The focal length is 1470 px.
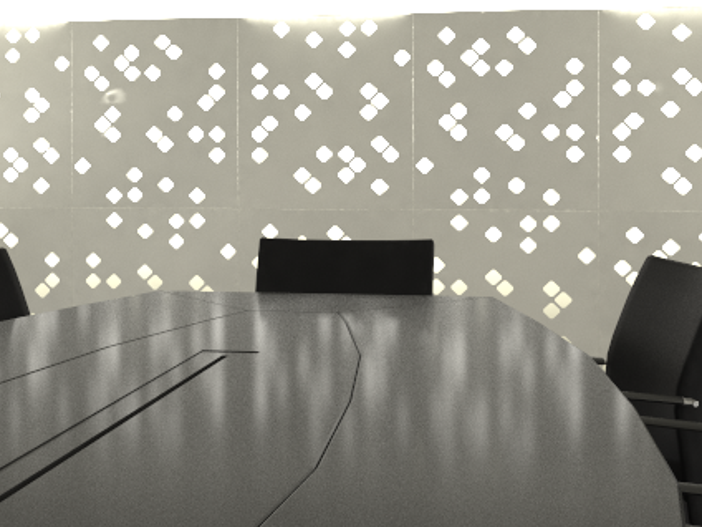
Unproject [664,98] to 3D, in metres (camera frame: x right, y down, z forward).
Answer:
(1.00, -0.53, 4.78)

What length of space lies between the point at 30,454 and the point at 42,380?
0.48 meters

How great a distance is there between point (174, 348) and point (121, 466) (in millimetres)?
845

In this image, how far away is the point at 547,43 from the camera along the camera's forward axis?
4.80 metres

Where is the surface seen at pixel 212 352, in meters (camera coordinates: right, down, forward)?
(-0.22, 0.14, 2.29)

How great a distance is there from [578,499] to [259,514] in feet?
0.96

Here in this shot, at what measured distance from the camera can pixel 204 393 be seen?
1908mm

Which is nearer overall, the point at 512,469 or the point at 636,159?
the point at 512,469

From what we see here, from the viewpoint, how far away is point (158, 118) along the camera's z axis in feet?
16.4

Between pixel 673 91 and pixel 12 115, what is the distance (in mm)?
2240

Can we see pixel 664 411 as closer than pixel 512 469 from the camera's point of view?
No

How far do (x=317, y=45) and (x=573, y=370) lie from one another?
296 centimetres

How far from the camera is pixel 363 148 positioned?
4915 mm

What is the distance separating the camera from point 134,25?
4.97m

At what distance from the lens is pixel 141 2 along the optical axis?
5131mm

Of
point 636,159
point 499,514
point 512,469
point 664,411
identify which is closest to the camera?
point 499,514

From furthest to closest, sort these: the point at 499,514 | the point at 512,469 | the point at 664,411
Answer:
the point at 664,411 → the point at 512,469 → the point at 499,514

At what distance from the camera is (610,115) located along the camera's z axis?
4.80 meters

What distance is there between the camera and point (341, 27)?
5040 millimetres

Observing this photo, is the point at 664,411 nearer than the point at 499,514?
No

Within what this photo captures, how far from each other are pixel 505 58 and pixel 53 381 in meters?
3.09

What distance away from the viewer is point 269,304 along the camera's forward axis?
297cm

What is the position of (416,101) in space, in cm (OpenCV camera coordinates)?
(22, -54, 488)
